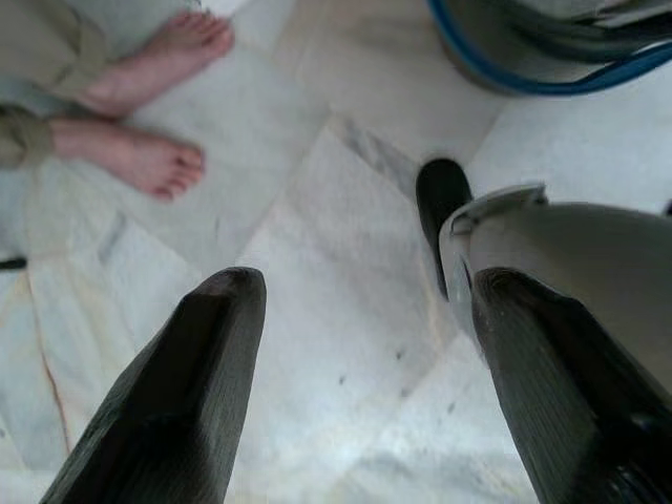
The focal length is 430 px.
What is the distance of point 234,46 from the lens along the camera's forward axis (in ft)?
2.071

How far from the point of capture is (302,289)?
0.643 meters

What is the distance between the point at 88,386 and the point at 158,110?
0.502 m

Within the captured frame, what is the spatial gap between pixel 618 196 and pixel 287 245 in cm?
45.7

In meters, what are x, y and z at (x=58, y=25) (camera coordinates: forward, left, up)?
(0.454, 0.300, 0.242)

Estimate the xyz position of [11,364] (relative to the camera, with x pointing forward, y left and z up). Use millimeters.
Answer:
(788, 609, -214)

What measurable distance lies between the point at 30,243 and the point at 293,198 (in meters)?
0.490

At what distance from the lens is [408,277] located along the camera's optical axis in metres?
0.610

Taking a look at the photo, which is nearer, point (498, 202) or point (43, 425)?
point (498, 202)

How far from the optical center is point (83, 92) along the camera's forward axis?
54.4cm

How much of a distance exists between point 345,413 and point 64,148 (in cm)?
56.6

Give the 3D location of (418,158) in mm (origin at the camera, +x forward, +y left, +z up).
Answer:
(593, -114, 130)

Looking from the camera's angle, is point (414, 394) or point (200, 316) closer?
point (200, 316)

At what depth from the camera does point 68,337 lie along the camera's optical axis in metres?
0.750

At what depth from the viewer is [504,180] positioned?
1.885 feet

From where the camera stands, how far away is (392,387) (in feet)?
2.074

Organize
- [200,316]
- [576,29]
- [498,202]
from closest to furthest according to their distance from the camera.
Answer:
[200,316] < [498,202] < [576,29]

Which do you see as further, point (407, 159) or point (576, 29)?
point (407, 159)

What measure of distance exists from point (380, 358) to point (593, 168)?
1.280ft

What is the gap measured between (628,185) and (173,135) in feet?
2.126

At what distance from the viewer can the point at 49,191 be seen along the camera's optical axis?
718 millimetres

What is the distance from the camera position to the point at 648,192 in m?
0.538

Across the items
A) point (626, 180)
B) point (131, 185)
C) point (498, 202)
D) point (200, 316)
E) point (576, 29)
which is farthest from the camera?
point (131, 185)
